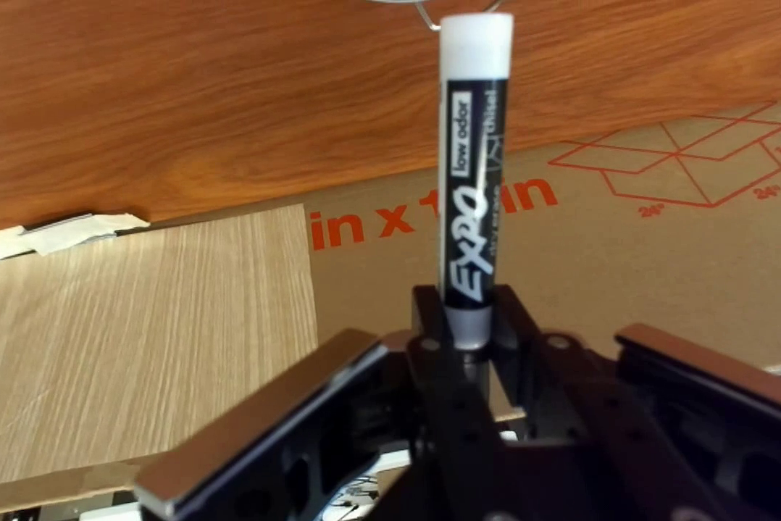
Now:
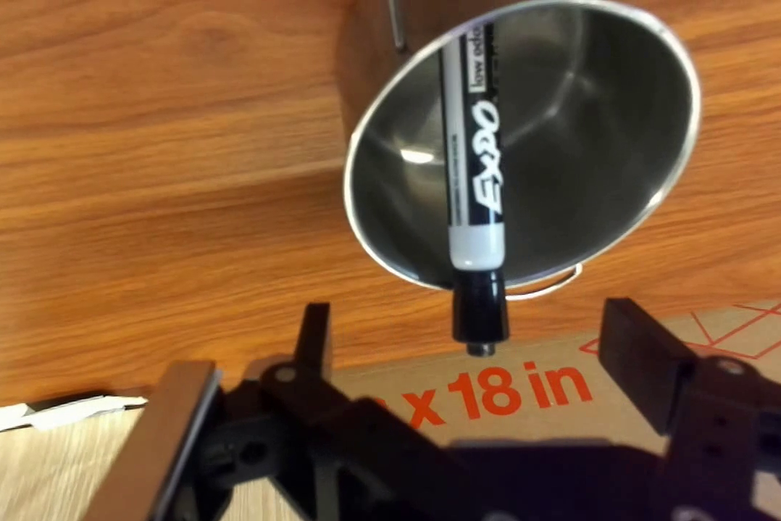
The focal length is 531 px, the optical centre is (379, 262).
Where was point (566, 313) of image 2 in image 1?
[531, 121]
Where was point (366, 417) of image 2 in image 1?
on the gripper
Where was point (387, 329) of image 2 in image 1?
[355, 139]
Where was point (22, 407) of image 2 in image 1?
[19, 229]
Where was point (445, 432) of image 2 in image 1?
[415, 240]
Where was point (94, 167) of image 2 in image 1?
out of view
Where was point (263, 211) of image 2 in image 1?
out of view
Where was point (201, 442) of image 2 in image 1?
on the gripper
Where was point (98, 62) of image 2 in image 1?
out of view
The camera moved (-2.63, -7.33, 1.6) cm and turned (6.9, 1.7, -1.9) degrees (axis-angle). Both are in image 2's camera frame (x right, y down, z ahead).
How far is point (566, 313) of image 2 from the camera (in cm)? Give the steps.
Match in image 1: (531, 121)
Lens distortion: small
Corrected for the turn = (531, 121) rotated by (-6.9, -1.7, 1.9) degrees = (514, 193)
Parallax in y = 193 - 313 = -120 px
Pixels from centre = 193 - 262 = -69 px
Depth = (focal length · move down - pixels from centre · move ahead) / parallax = (531 · (-7.33) - (-69) · 1.6) / (-120) = (-3892.23 - (-110.4)) / (-120) = -3781.83 / (-120) = 31.5 cm
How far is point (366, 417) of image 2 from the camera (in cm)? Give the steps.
Match in image 1: it moves with the camera, so can't triangulate
Depth ≈ 9.4 cm
